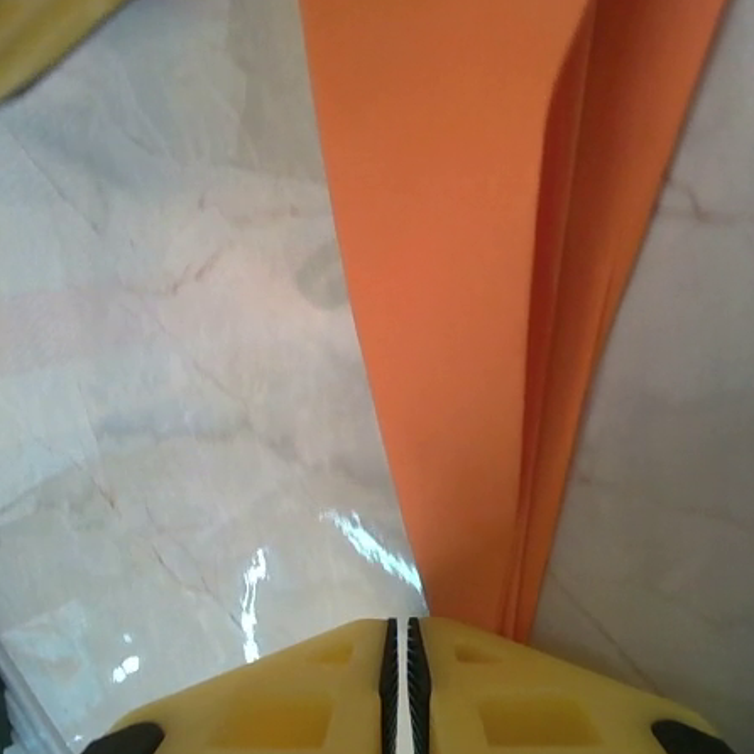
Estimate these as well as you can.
lateral and vertical TCP move to the orange paper at pixel (497, 129)	right: 0.008 m; up: 0.068 m
